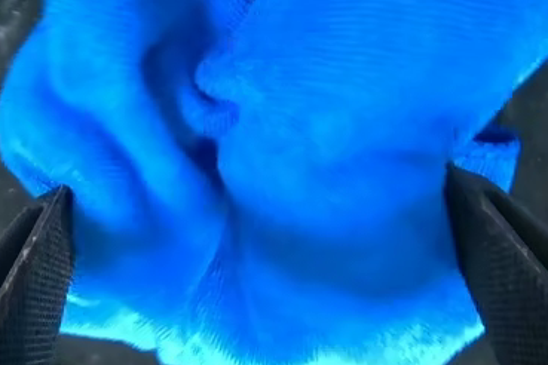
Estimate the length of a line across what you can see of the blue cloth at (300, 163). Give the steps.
True size ~ 12.6 cm
Edges: (6, 163), (514, 163)
Apparent size = 514 - 6 = 508 px
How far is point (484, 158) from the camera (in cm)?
12.1
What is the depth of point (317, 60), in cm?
8.9
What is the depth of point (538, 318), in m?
0.082
